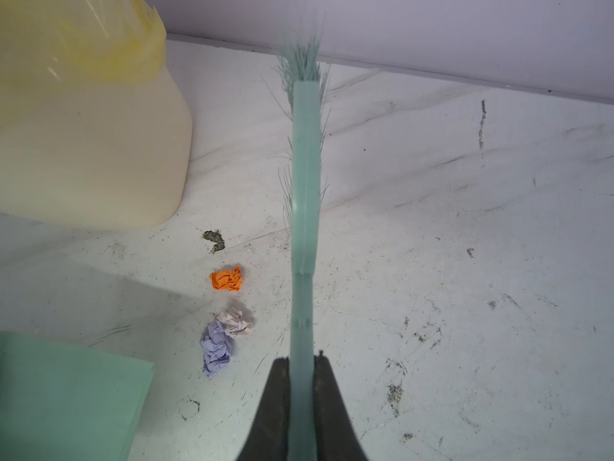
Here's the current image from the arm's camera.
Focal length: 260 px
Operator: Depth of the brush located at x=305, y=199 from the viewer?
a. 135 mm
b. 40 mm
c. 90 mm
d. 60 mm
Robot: c
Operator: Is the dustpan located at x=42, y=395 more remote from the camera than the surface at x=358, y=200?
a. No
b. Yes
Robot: a
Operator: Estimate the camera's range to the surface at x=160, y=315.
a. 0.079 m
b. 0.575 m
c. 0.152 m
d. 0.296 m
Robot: d
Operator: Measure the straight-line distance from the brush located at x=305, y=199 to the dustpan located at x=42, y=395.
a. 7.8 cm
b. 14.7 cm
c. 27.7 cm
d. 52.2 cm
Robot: c
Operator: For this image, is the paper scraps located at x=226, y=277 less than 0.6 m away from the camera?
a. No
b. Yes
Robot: b
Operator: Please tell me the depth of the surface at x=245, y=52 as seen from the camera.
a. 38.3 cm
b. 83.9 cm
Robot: a
